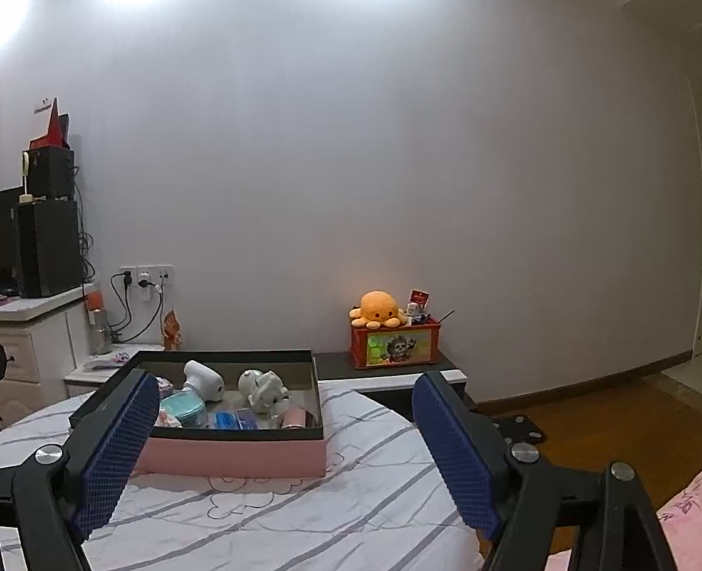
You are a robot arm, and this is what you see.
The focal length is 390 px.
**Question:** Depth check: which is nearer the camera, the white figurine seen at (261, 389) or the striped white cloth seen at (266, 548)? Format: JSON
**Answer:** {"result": "striped white cloth"}

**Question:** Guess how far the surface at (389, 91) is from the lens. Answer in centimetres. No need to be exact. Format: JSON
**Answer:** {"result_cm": 151}

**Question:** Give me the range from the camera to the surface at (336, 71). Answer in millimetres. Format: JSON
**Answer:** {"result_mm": 1462}

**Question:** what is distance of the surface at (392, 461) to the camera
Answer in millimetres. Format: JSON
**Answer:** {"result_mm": 387}

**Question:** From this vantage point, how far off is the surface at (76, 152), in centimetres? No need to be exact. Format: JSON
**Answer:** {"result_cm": 132}

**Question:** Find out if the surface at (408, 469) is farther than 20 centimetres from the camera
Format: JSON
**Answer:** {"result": true}

